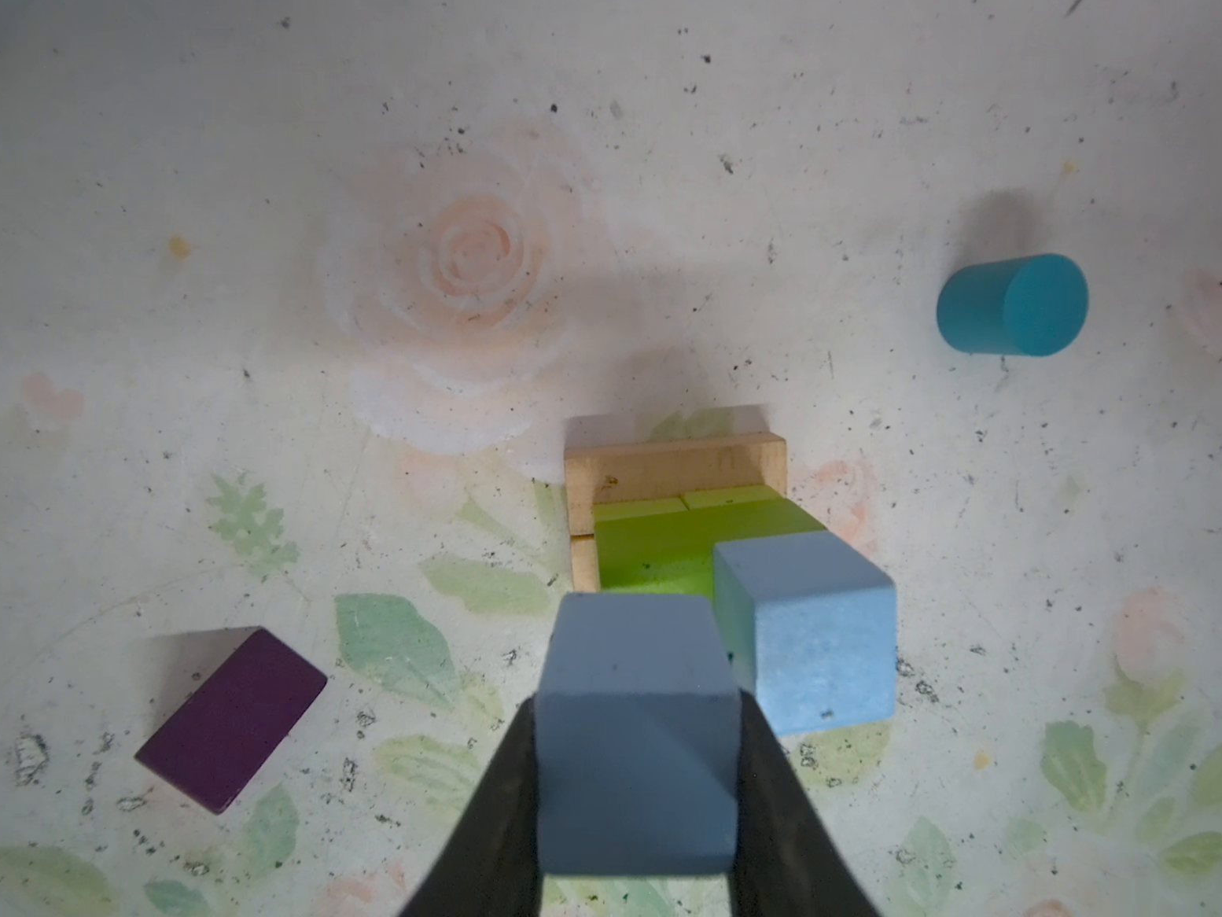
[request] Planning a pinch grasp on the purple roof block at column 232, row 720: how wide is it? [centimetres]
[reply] 3.0 centimeters
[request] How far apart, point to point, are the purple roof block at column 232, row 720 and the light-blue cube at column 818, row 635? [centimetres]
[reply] 18.0 centimeters
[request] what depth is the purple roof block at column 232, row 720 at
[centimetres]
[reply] 16.6 centimeters
